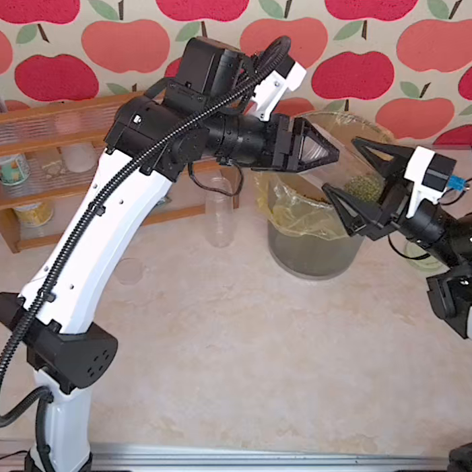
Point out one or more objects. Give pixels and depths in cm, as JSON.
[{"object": "metal mesh trash bin", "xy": [301, 256], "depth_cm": 100.0}, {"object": "green white cup", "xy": [14, 170], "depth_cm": 92.9}]
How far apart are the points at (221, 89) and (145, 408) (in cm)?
58.8
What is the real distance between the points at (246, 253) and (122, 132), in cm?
60.4
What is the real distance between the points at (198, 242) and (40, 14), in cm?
57.0
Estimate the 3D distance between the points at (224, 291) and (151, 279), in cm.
15.1
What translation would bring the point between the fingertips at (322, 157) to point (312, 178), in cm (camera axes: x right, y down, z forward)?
-1.3, 2.7, -0.1
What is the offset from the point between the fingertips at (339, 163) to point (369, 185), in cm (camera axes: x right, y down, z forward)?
4.7, 2.9, 2.0
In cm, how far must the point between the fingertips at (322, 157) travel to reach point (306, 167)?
7.3
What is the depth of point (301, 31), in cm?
104.2
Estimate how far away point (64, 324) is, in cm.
46.1
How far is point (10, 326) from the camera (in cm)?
47.3
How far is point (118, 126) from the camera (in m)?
0.491
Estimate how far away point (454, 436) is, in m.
0.813
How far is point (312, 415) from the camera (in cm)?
83.2
